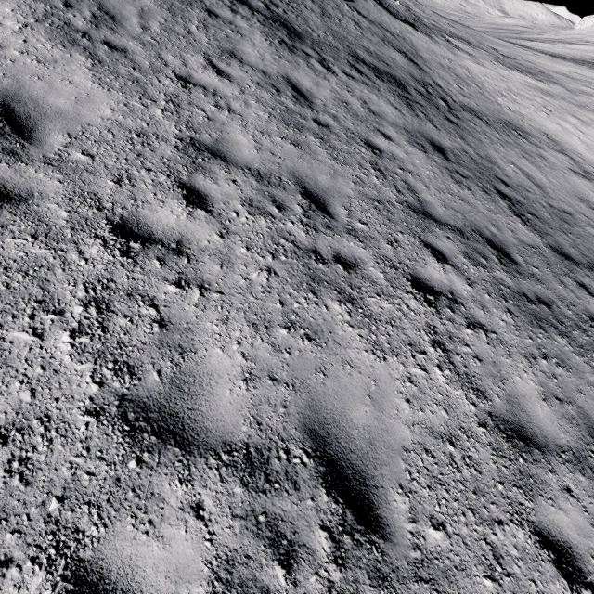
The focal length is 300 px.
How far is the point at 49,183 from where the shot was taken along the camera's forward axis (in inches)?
140

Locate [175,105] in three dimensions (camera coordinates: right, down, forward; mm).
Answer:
(-2128, -3368, 5219)

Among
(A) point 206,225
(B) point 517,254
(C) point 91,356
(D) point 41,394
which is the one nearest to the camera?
(D) point 41,394

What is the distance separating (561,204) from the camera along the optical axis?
942cm

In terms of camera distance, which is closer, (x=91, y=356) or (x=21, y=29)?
(x=91, y=356)

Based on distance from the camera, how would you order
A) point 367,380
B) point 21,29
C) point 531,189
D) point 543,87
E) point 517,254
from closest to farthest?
point 367,380 → point 21,29 → point 517,254 → point 531,189 → point 543,87

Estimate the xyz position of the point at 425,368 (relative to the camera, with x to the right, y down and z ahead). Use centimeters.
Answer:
(165, 92, 381)

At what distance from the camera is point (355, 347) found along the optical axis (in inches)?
144

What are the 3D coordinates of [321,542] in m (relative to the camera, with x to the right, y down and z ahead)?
(0.20, 2.05, 2.47)

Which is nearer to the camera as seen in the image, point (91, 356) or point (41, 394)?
point (41, 394)

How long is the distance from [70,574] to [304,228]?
420 centimetres

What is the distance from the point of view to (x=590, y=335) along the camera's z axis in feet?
17.9

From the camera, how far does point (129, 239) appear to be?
3.47 meters

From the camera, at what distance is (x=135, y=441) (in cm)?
247

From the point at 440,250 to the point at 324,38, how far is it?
9914 mm

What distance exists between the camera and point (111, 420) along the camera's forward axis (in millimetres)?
2496

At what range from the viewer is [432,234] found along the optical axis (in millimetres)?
5664

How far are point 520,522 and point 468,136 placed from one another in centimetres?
1128

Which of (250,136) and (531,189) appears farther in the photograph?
(531,189)

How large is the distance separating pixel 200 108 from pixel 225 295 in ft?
13.3

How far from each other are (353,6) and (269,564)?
2143 centimetres

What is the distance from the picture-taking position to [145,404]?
2.63 meters

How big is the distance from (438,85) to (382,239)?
492 inches
